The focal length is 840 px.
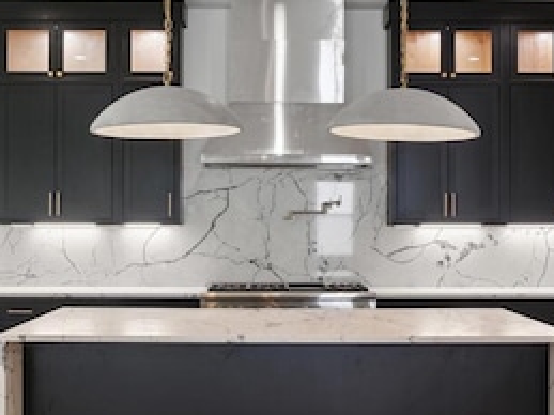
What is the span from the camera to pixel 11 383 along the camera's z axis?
11.6 ft

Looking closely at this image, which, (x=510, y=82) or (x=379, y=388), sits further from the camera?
(x=510, y=82)

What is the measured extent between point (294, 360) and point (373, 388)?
1.21 ft

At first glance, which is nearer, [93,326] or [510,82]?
[93,326]

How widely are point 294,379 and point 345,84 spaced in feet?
9.83

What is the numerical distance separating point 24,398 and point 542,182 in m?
3.98

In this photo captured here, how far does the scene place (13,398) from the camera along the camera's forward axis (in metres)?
3.55

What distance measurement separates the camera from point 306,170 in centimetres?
623

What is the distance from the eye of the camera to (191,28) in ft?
20.4

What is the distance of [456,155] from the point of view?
6045 mm

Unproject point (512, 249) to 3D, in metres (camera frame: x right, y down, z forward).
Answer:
(1.75, 0.31, 6.24)

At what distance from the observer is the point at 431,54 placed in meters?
6.07

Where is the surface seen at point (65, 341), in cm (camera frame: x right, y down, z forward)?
(-89, 56, 350)

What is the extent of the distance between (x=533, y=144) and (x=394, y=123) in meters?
2.95

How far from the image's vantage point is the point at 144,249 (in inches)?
245

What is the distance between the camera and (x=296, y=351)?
3.69 meters

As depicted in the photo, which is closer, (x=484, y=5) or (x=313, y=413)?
(x=313, y=413)

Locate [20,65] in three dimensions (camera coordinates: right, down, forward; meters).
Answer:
(-1.85, -1.03, 6.05)

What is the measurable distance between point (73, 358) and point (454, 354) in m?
1.68

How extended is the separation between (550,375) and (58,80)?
156 inches

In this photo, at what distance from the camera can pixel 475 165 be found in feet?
19.8
